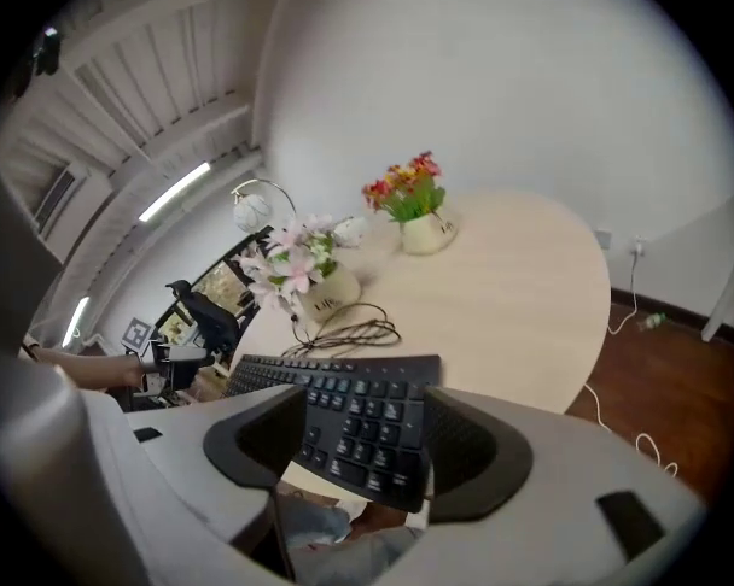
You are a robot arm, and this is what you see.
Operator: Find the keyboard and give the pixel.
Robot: (368, 428)
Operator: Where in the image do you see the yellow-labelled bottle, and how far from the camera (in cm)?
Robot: I can't tell, because I don't see any yellow-labelled bottle.
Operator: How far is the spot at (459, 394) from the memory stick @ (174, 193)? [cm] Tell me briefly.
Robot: I can't answer that: there isn't a memory stick in the photo.
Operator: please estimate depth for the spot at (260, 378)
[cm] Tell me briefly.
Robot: The depth is 26.5 centimeters.
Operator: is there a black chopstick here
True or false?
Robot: false
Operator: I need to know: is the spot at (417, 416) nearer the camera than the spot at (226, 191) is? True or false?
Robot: true
